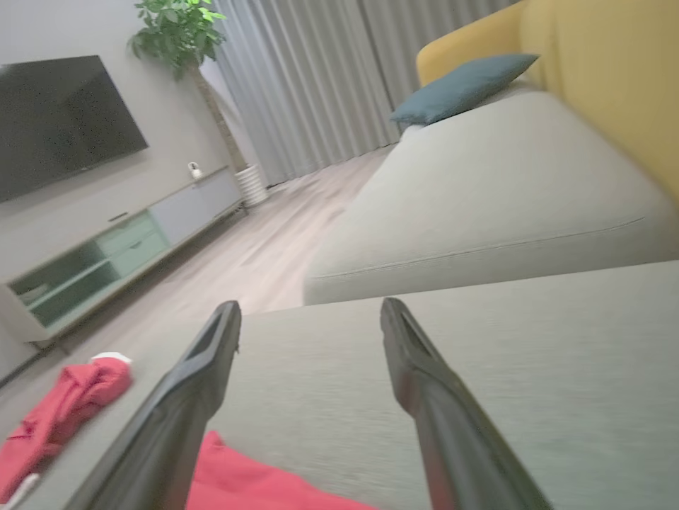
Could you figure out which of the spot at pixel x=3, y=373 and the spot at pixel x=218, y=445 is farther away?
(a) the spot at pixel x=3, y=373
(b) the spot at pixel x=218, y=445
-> (a) the spot at pixel x=3, y=373
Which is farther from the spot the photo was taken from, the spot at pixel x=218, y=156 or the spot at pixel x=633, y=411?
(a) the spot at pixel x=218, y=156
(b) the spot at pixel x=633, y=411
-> (a) the spot at pixel x=218, y=156
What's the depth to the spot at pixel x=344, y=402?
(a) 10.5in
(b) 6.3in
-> (a) 10.5in
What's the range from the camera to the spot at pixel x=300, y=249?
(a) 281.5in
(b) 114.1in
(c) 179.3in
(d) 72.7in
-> (d) 72.7in
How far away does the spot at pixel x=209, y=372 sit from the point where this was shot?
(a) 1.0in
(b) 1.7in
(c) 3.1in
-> (c) 3.1in
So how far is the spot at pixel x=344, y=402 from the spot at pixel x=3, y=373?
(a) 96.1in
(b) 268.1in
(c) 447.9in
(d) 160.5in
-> (a) 96.1in
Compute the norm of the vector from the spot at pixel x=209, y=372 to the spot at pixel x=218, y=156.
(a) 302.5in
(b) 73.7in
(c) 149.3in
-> (c) 149.3in
